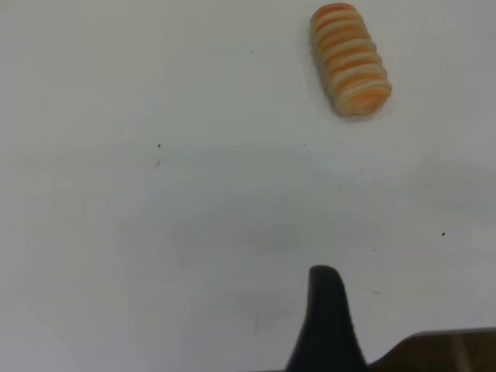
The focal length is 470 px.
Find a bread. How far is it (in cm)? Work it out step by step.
Location: (350, 59)
Endpoints: (318, 70), (376, 49)
Apparent span = sqrt((376 - 318)^2 + (70 - 49)^2) = 62 px
Real span: about 6.5 cm
Depth = focal length * real span / apparent span = 470 * 6.5 / 62 = 49.3 cm
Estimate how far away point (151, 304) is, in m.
0.42
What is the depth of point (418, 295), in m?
0.43
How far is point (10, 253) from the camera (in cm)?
44.9
